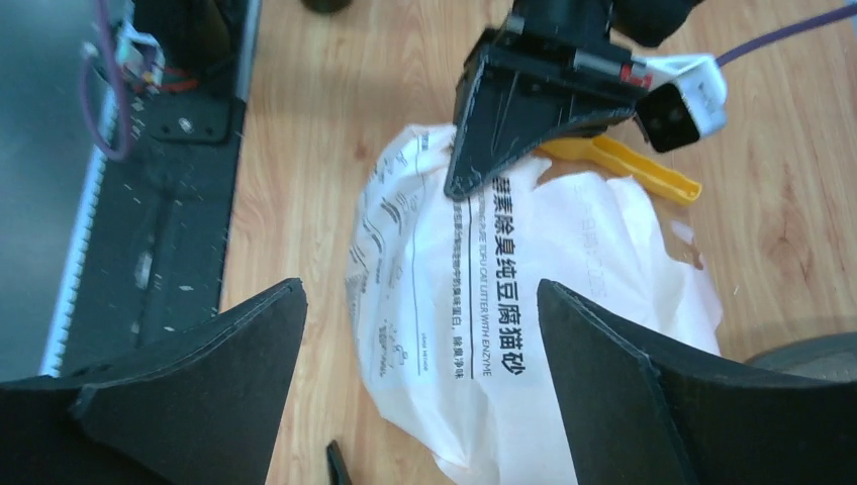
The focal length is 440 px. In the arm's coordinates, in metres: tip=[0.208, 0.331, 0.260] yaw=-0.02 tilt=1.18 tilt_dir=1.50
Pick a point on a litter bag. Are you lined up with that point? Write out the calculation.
Litter bag: pixel (451, 260)
Where the gripper would land if it went straight down: (392, 325)
Offset right in the picture ≈ 0.031 m
Offset up in the picture ≈ 0.035 m
Picture right, in the arm's axes = (cos(yaw), sin(yaw)) = (cos(-0.02), sin(-0.02)) = (1.000, -0.020)
Picture up, in the arm's axes = (-sin(yaw), cos(yaw)) = (0.020, 1.000)
Move = offset right × picture right + offset up × picture up = 0.031 × (1.000, -0.020) + 0.035 × (0.020, 1.000) = (0.032, 0.034) m
New position = tip + move = (0.208, 0.331) + (0.032, 0.034) = (0.240, 0.365) m
Distance to move = √(0.032² + 0.034²) = 0.047 m
Lined up (within 0.02 m)? 0.047 ≥ 0.02, so no
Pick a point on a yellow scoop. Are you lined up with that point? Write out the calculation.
Yellow scoop: pixel (665, 182)
Where the gripper would land if it went straight down: (392, 325)
Offset right in the picture ≈ 0.273 m
Offset up in the picture ≈ 0.155 m
Picture right, in the arm's axes = (cos(yaw), sin(yaw)) = (cos(-0.02), sin(-0.02)) = (1.000, -0.020)
Picture up, in the arm's axes = (-sin(yaw), cos(yaw)) = (0.020, 1.000)
Move = offset right × picture right + offset up × picture up = 0.273 × (1.000, -0.020) + 0.155 × (0.020, 1.000) = (0.276, 0.150) m
New position = tip + move = (0.208, 0.331) + (0.276, 0.150) = (0.484, 0.481) m
Distance to move = √(0.276² + 0.150²) = 0.314 m
Lined up (within 0.02 m)? 0.314 ≥ 0.02, so no
